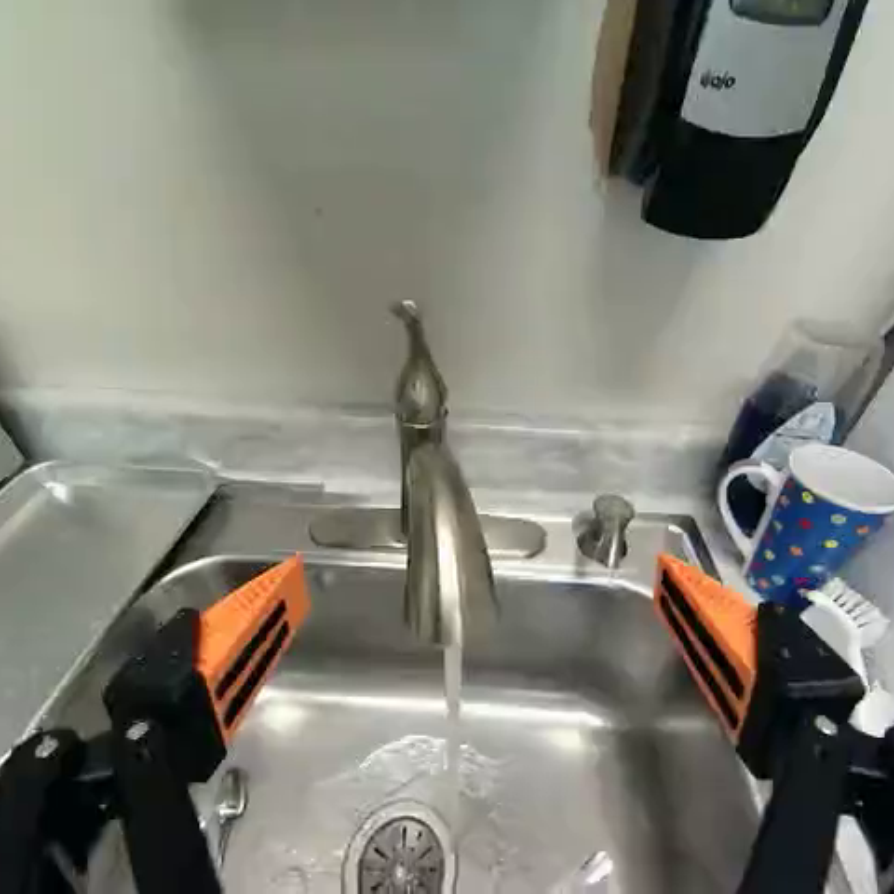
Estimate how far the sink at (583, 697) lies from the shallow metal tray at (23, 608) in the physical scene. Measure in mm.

approximately 582 millimeters

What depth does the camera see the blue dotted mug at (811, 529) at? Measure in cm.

approximately 38.0 centimeters

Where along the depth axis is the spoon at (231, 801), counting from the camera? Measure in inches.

approximately 18.3 inches

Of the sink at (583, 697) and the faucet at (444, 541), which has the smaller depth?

the faucet

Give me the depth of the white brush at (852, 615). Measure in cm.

approximately 38.1 centimeters

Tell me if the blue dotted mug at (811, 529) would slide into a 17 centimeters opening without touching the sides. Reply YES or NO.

YES

